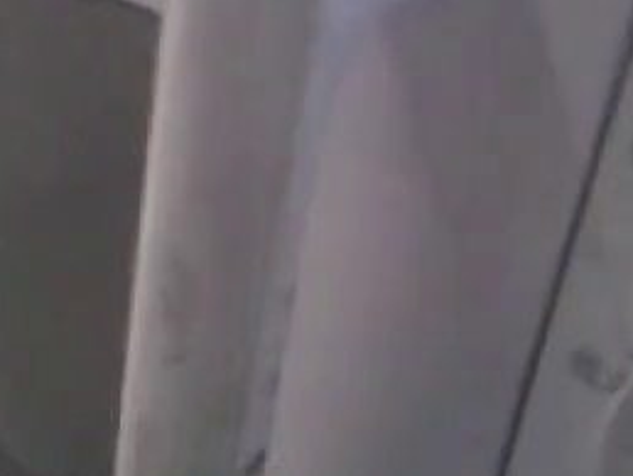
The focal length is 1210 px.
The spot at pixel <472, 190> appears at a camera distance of 14.4 centimetres.
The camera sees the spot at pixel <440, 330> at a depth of 15.2 centimetres.
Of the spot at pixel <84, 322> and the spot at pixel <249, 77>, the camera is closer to the spot at pixel <249, 77>.
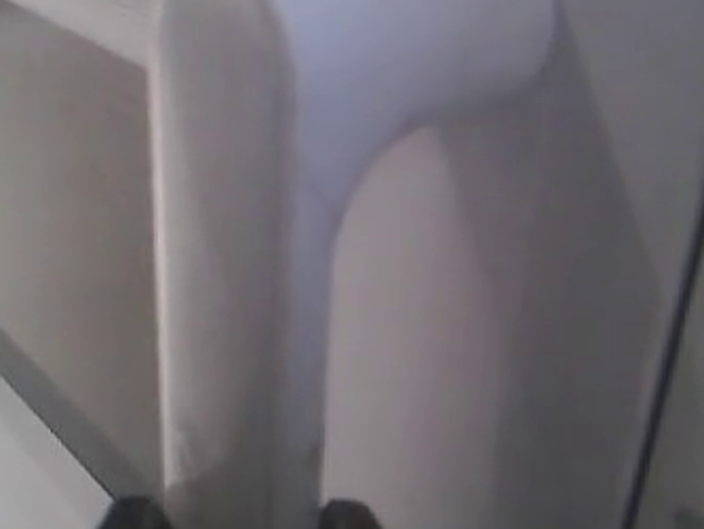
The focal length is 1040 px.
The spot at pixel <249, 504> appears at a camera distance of 10.1 centimetres.
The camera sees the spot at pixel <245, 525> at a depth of 10.3 centimetres.
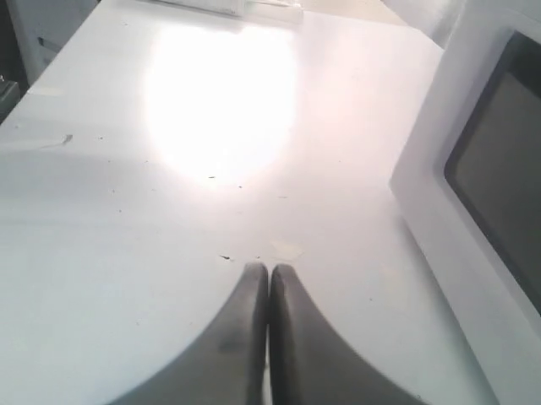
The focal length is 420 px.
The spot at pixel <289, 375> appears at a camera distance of 6.8 centimetres.
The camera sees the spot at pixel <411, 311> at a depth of 33.1 centimetres.
